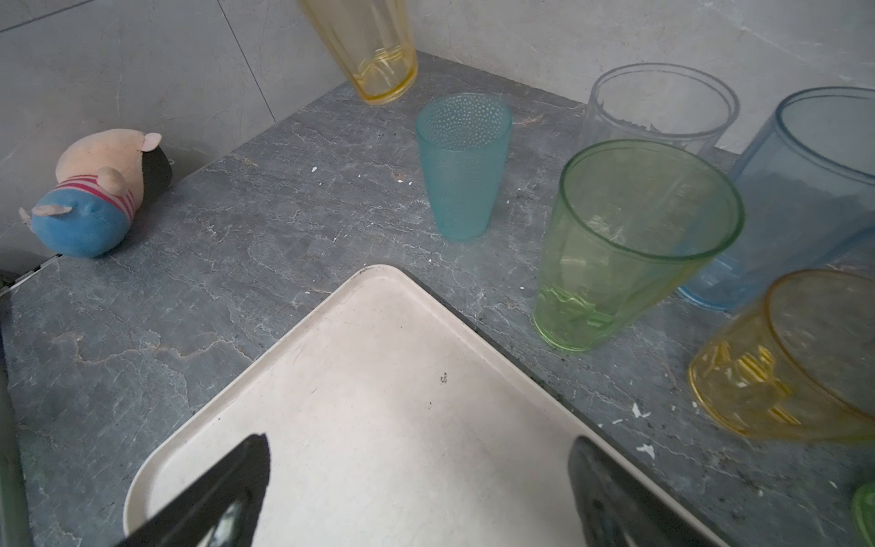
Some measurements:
In which horizontal direction in the image must the short green tumbler near (599, 270) be moved to line up with the gripper? Format: JSON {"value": "left"}
On the screen, to get to the beige tray near (420, 441), which vertical direction does the short green tumbler near (599, 270) need to take? Format: JSON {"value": "down"}
Compared with the beige tray near (420, 441), is the short green tumbler near (599, 270) farther from the camera or closer to it? Format: JSON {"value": "closer"}
Against the short green tumbler near (599, 270), is the beige tray near (420, 441) positioned right or left in this shot? Format: JSON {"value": "left"}
